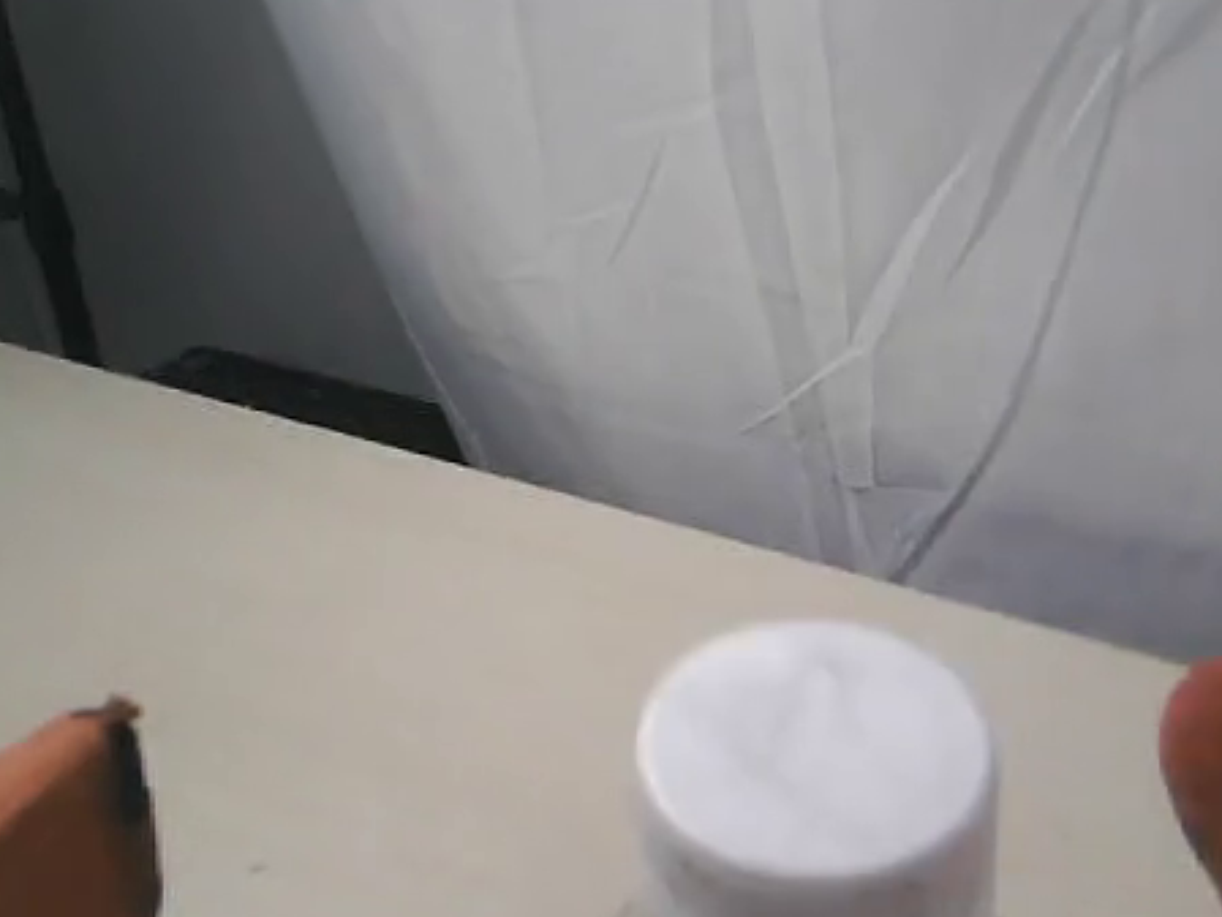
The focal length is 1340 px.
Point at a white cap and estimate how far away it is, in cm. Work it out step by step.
Pixel: (817, 760)
Opposite edges: (643, 819), (994, 819)
Apparent size = 994 - 643 = 351 px
True size ≈ 3.5 cm
Distance from the camera = focal length · true size / apparent size = 1340 · 3.5 / 351 = 13.4 cm
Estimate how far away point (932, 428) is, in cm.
58.6
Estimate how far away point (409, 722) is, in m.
0.498
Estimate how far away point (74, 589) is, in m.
0.588
